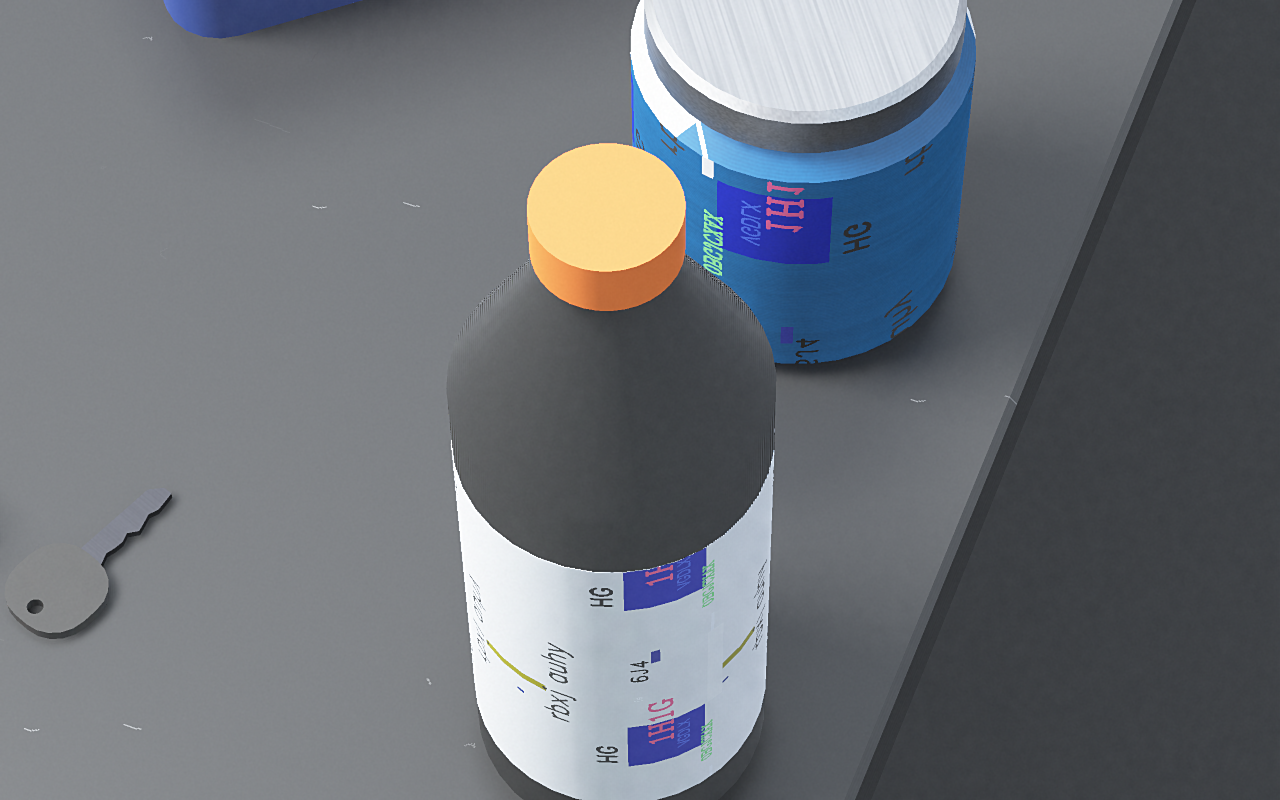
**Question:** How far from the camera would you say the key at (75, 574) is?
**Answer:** about 34.6 in

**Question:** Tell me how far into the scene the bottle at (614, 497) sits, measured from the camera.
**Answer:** about 28.6 in

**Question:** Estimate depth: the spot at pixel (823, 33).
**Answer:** about 33.2 in

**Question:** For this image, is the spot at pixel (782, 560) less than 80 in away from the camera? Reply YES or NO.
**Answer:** YES

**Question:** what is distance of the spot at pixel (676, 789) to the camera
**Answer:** about 32.7 in

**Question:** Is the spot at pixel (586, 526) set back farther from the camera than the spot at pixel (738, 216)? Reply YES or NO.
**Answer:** NO

